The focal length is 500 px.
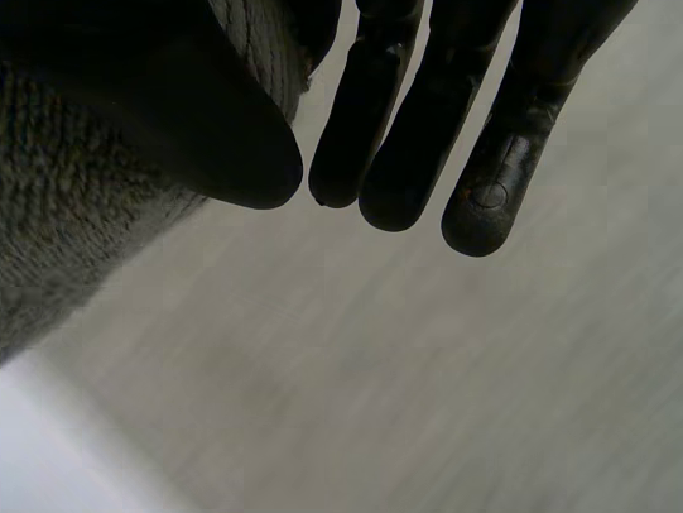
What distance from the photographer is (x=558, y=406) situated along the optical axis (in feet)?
1.826

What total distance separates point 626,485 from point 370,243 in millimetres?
385

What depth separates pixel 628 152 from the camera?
0.550 m

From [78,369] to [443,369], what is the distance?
1.298 feet

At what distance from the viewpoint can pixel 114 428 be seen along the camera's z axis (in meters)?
0.527

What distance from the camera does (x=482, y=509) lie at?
0.554m

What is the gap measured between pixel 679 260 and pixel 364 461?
0.408 metres

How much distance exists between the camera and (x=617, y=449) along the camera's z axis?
55.9 centimetres

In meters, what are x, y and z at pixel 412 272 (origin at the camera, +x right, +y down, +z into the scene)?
(0.077, 0.017, 0.554)

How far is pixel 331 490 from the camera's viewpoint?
54.4cm

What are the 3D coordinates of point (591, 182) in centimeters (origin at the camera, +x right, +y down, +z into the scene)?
(27.3, -8.1, 55.1)

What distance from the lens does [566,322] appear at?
1.821 ft

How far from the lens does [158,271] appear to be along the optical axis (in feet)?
1.754

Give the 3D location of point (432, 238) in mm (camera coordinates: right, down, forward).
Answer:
(100, -21, 556)

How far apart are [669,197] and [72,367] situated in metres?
0.673

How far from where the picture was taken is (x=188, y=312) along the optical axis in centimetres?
53.7

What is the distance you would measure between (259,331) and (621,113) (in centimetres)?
46.2

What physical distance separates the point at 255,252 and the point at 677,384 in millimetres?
483
